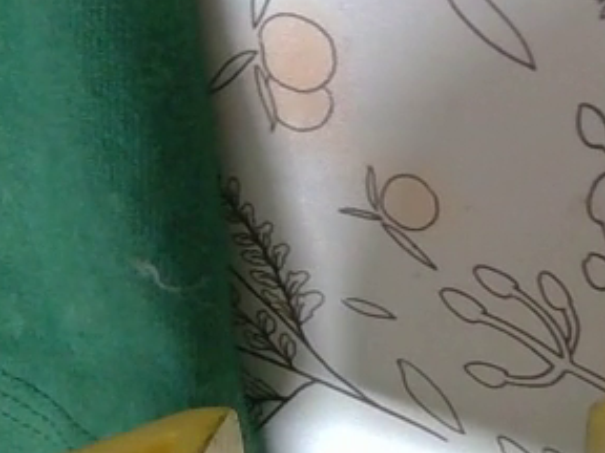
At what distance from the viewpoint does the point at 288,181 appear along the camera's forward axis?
9.6 cm

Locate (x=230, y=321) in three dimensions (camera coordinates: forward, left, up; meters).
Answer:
(0.108, 0.009, -0.012)

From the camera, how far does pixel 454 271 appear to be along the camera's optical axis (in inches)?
3.55

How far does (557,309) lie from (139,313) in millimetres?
49

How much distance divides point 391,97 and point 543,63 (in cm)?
1.7

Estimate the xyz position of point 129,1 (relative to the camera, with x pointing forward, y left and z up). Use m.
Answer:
(0.086, 0.018, 0.024)

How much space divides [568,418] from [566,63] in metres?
0.041

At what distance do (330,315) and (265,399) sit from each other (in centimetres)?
1.9

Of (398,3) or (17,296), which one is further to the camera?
(17,296)

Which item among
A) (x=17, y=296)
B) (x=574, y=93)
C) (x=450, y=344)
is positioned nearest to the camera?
(x=574, y=93)

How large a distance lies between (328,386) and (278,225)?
0.023 meters

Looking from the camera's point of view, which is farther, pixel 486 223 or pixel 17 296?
pixel 17 296

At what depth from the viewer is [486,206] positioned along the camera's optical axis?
0.278 ft

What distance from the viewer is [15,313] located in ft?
0.395

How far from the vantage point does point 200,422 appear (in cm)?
9.0

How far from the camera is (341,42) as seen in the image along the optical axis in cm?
8.5

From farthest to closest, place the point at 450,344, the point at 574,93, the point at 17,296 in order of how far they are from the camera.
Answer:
1. the point at 17,296
2. the point at 450,344
3. the point at 574,93

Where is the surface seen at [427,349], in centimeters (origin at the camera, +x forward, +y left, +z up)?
(9.7, -1.5, -1.4)

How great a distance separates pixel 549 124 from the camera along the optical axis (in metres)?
0.077

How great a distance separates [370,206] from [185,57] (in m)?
0.026

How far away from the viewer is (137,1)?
0.283 feet

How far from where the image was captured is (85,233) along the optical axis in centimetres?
10.1
